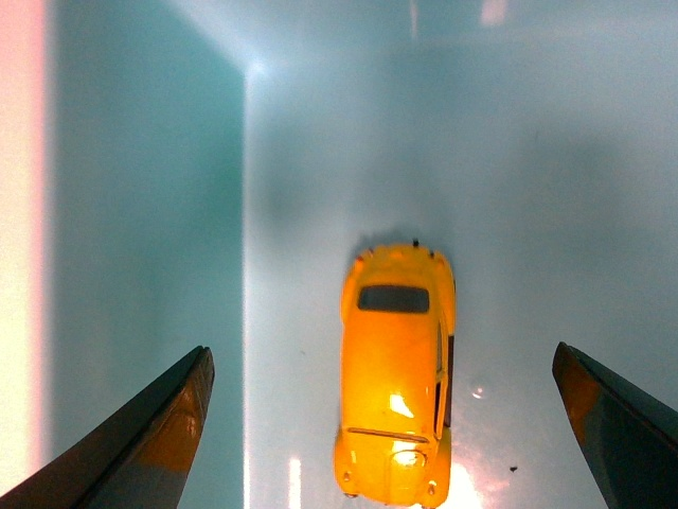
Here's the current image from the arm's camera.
Let me know the depth of the surface at [424, 399]. Report lengths in metres. Answer: 0.142
So how far is the surface at [416, 417] from the surface at [400, 216], in metres? Answer: 0.082
what depth is the surface at [256, 414] at
Report lengths in metres. Answer: 0.195
